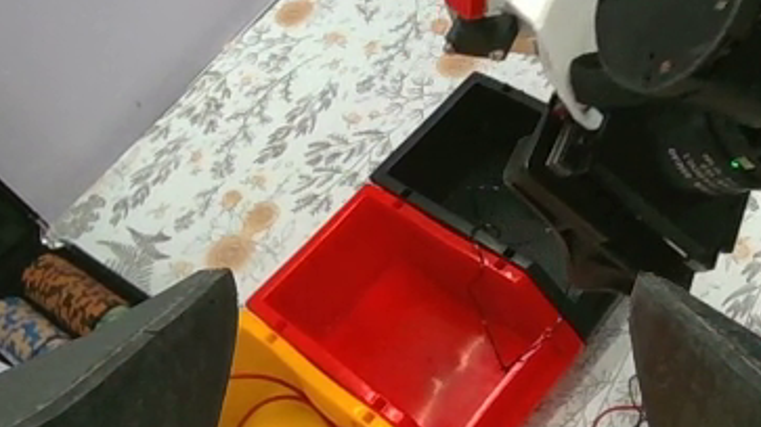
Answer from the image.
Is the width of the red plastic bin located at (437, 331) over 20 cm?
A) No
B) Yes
A

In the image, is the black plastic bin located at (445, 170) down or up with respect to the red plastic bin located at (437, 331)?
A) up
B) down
A

